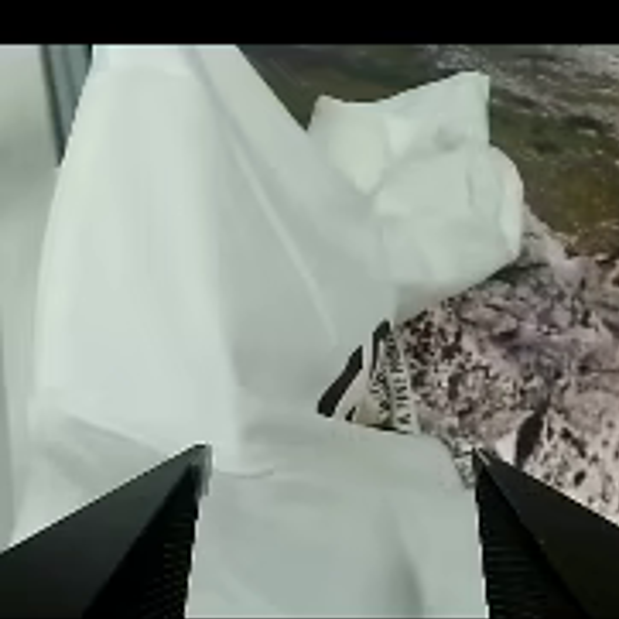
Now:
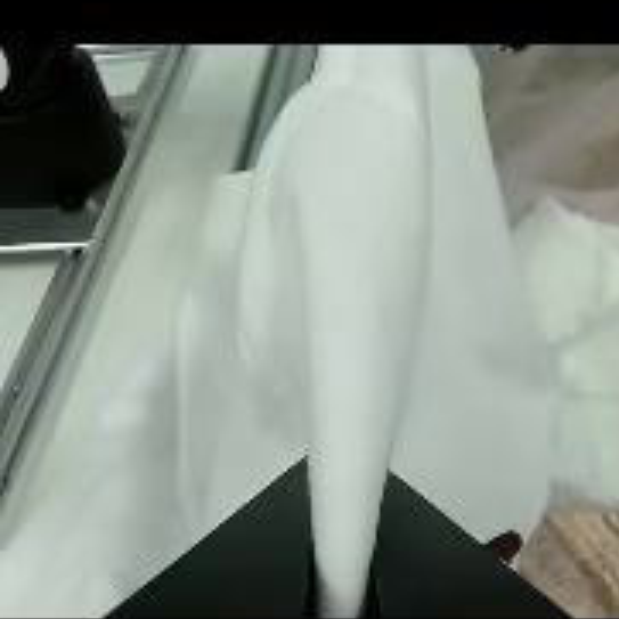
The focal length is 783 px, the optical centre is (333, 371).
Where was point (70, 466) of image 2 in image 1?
[40, 458]
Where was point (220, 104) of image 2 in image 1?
[21, 122]
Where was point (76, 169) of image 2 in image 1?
out of view
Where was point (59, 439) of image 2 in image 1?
[20, 443]
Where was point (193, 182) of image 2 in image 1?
[30, 197]
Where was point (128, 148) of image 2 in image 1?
out of view
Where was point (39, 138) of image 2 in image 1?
out of view
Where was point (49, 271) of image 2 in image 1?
out of view
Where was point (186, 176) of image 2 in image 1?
[21, 194]
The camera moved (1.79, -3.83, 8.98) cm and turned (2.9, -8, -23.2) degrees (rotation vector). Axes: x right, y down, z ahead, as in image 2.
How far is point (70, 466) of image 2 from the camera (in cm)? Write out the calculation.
In image 1: (40, 458)
Lens distortion: small
Without the rotation = (40, 458) rotated by (-2.9, 8, 23.2) degrees = (138, 396)
Shift in y = 396 - 466 = -70 px
Pixels from centre = 396 - 371 = 25 px
Depth = (focal length * move down - pixels from centre * move ahead) / shift = (783 * (-3.83) - 25 * 8.98) / (-70) = (-2998.89 - 224.5) / (-70) = -3223.39 / (-70) = 46.0 cm
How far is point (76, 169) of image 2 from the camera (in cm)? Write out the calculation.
In image 1: out of view, so can't triangulate
Depth by eye ~ 58.2 cm
